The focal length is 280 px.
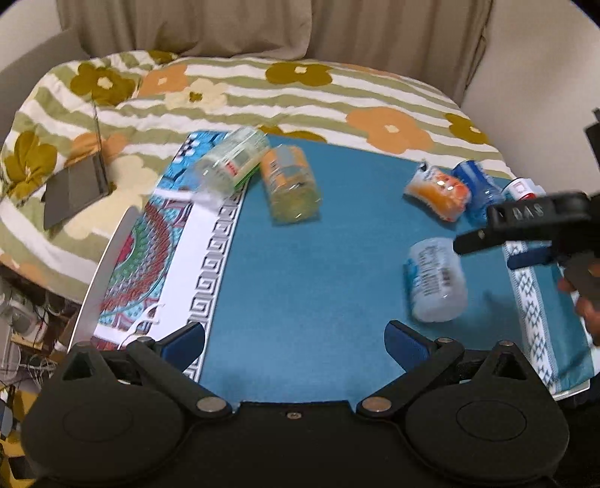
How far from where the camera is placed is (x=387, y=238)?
13.12 inches

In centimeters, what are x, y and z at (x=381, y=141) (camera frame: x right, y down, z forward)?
(25.6, -35.2, 75.1)

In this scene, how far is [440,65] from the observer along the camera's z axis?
1.089 m

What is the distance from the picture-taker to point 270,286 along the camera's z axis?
0.289 metres

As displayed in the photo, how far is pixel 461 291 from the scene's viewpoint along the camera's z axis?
0.233 meters

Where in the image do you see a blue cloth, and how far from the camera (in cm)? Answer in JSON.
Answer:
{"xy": [300, 270], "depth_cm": 30.2}

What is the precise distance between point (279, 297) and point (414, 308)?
5.42 inches

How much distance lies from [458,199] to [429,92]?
1076 mm

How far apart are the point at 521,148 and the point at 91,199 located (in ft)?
4.863

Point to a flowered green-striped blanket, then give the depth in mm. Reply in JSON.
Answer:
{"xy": [262, 94], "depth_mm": 857}

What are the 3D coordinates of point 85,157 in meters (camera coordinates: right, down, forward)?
(-0.656, -0.320, 0.650)

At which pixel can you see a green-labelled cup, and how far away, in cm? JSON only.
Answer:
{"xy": [233, 161], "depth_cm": 30.6}

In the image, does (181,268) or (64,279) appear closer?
(181,268)

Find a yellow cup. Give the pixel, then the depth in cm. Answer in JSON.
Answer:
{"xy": [290, 184], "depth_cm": 28.9}

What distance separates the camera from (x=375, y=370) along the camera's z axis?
249mm

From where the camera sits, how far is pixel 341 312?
0.921 feet

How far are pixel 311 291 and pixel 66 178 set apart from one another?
0.813 m

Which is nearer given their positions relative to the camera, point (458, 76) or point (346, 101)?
point (346, 101)

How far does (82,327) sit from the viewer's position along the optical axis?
0.701ft

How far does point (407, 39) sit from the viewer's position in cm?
100.5

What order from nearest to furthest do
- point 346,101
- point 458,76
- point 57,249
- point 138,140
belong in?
point 57,249 → point 138,140 → point 346,101 → point 458,76
